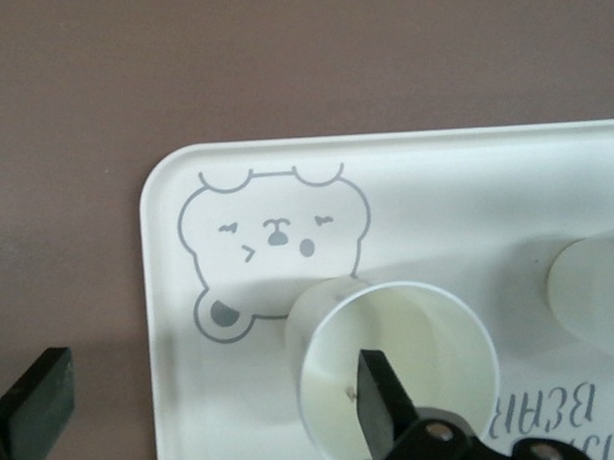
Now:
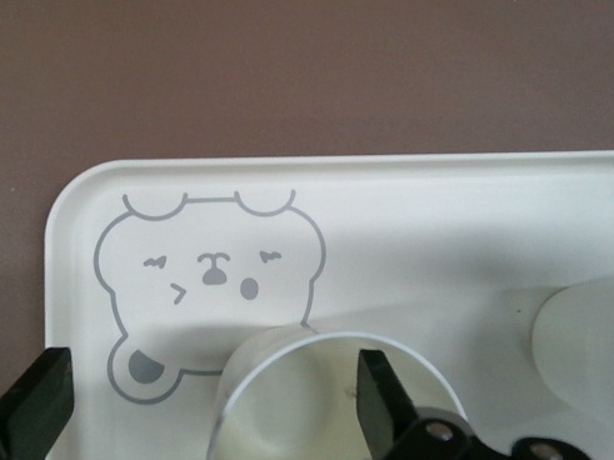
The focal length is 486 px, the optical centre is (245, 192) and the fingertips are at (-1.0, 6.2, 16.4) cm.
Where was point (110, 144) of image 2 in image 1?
[186, 129]
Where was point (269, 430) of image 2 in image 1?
[327, 363]
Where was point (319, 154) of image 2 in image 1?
[363, 130]
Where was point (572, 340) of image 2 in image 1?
[582, 285]
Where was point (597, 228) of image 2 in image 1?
[607, 187]
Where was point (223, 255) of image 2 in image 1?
[284, 220]
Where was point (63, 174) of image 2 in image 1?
[149, 157]
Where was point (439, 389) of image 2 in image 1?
[472, 327]
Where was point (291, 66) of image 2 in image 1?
[336, 54]
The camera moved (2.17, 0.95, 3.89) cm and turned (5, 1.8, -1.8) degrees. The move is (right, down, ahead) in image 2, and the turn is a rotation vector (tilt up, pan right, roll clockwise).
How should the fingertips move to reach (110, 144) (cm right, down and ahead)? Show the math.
In image 1: (186, 129)
Lens distortion: small
With the camera's turn undone = (186, 129) rotated by (-5, -1.8, 1.8) degrees = (172, 170)
Shift in x = 172 - 110 = 62 px
Pixels from centre = 172 - 245 = -73 px
Depth = (focal length * move right - pixels from centre * move ahead) / shift = (486 * 2.17 - (-73) * 3.89) / 62 = (1054.62 - (-283.97)) / 62 = 1338.59 / 62 = 21.6 cm
Right of the camera = (x - centre x) * depth / focal length = (110 - 245) * 21.6 / 486 = -6.0 cm
Down from the camera = (y - centre y) * depth / focal length = (144 - 192) * 21.6 / 486 = -2.1 cm
From the fingertips = (right, down, depth) - fingertips = (-6.0, -2.1, 21.6) - (-1.0, 6.2, 16.4) = (-5.0, -8.3, 5.2) cm
Would the fingertips close on that exact spot? no
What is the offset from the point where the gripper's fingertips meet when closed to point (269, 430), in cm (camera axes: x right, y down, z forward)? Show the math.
In image 1: (327, 363)
Lens distortion: small
With the camera's turn undone = (327, 363) rotated by (-5, -1.8, 1.8) degrees = (308, 414)
Shift in x = 308 - 269 = 39 px
Pixels from centre = 308 - 245 = 63 px
Depth = (focal length * move right - pixels from centre * move ahead) / shift = (486 * 2.17 - 63 * 3.89) / 39 = (1054.62 - 245.07) / 39 = 809.55 / 39 = 20.8 cm
Right of the camera = (x - centre x) * depth / focal length = (269 - 245) * 20.8 / 486 = 1.0 cm
Down from the camera = (y - centre y) * depth / focal length = (430 - 192) * 20.8 / 486 = 10.2 cm
From the fingertips = (right, down, depth) - fingertips = (1.0, 10.2, 20.8) - (-1.0, 6.2, 16.4) = (2.0, 4.0, 4.4) cm
Would the fingertips close on that exact spot? no
